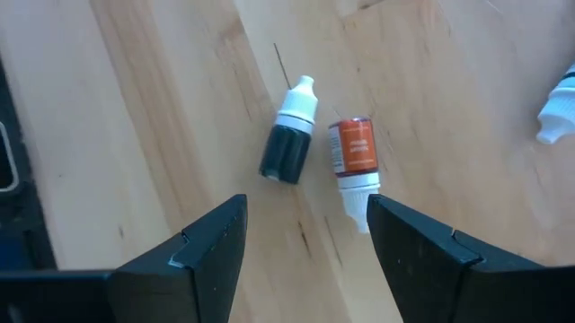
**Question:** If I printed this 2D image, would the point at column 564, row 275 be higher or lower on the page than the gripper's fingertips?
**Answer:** lower

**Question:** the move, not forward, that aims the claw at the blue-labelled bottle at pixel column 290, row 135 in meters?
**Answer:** left 0.009 m, up 0.022 m

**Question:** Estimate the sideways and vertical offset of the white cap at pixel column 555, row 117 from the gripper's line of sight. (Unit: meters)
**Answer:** right 0.094 m, up 0.032 m

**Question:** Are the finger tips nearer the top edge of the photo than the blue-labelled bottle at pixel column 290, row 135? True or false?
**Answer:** false

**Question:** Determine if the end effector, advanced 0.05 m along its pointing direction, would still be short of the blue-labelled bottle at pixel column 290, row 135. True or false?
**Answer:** false

